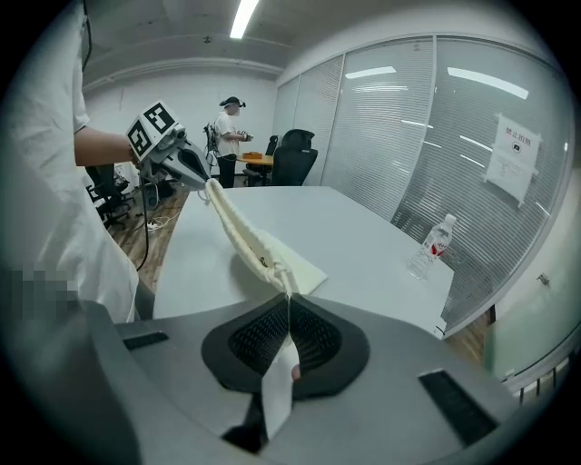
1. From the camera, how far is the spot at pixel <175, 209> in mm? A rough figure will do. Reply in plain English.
The depth is 2007 mm.
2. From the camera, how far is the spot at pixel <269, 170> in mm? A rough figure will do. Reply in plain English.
The depth is 2644 mm.
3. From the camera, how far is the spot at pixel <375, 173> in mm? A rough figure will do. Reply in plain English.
The depth is 1140 mm.
